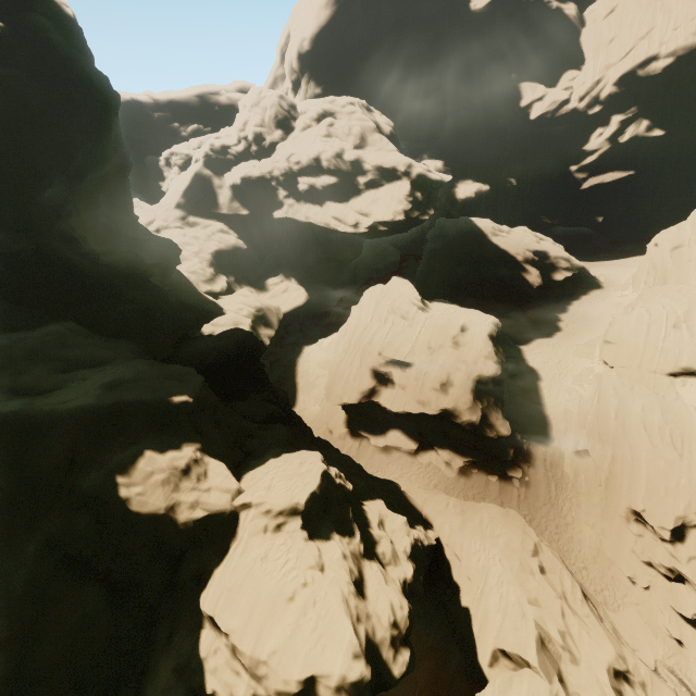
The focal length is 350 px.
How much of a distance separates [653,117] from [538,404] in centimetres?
5645

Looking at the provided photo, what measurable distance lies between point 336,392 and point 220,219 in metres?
34.0

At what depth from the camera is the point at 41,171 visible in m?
20.4

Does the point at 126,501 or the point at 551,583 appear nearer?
the point at 126,501

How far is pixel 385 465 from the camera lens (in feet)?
91.1

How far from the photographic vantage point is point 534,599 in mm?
15984

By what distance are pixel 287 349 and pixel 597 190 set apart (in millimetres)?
62654

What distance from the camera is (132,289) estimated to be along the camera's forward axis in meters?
24.0

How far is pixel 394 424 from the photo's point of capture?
2977 centimetres

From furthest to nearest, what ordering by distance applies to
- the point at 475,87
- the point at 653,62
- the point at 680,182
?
the point at 475,87 → the point at 680,182 → the point at 653,62

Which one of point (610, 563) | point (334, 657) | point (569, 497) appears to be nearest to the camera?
point (334, 657)

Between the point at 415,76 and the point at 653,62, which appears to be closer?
the point at 653,62

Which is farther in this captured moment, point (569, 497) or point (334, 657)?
point (569, 497)

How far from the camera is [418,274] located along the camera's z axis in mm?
52031

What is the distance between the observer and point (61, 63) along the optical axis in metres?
22.5

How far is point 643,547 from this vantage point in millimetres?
20766

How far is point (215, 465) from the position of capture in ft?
49.9

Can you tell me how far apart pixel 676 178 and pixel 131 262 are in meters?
79.7

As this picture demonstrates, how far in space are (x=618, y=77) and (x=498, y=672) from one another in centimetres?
7829

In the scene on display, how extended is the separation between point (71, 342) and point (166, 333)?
6587 mm

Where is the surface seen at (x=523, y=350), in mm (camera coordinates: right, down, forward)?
(18942, 293, 37531)

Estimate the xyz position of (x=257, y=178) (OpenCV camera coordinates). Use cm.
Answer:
(-1263, -2352, 4841)

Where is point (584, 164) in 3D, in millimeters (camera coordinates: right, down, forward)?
(42204, -32696, 62094)
